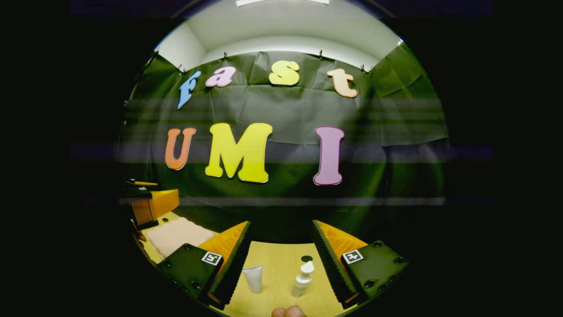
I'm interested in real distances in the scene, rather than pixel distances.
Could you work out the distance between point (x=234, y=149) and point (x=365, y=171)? 72.9 centimeters.
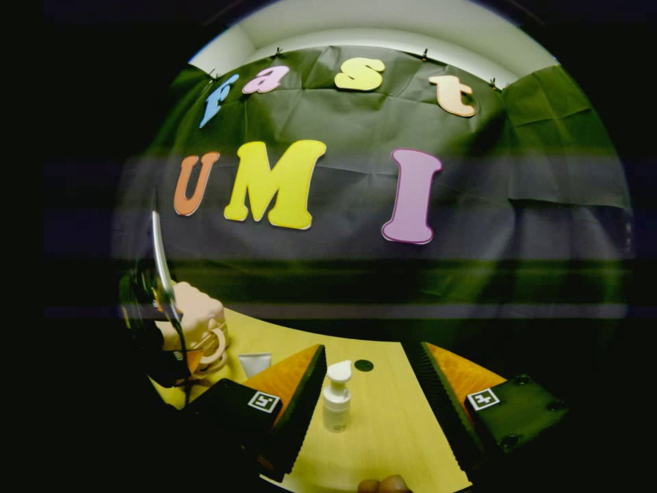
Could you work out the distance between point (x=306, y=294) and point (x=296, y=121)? 70.1 centimeters.
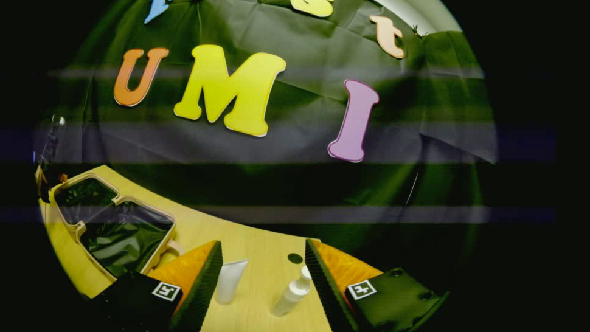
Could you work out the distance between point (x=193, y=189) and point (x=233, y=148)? 26.2 centimeters.
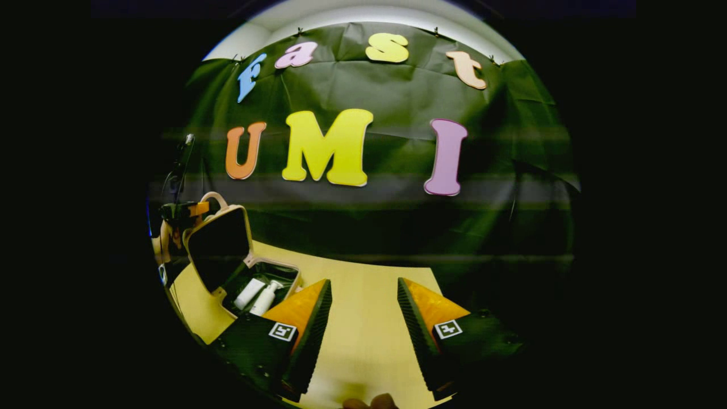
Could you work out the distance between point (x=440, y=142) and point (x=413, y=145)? 10.7 centimeters.
